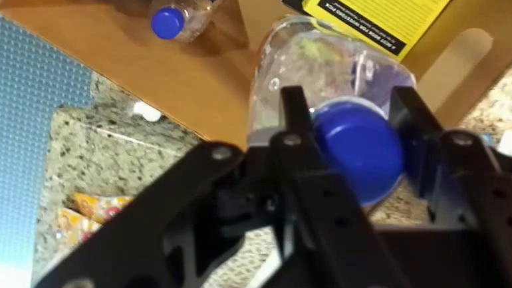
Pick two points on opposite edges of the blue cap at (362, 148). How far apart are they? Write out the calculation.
Physical span: about 3.1 cm
Edges: (328, 106), (393, 186)
Span in pixels = sqrt((393 - 328)^2 + (186 - 106)^2) = 103 px
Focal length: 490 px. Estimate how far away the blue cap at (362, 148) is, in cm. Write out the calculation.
Distance = focal length * physical span / span in pixels = 490 * 3.1 / 103 = 14.7 cm
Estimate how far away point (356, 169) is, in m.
0.14
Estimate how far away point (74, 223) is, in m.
0.68
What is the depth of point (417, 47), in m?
0.58
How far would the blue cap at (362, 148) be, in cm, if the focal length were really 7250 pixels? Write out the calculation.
Distance = focal length * physical span / span in pixels = 7250 * 3.1 / 103 = 218.2 cm
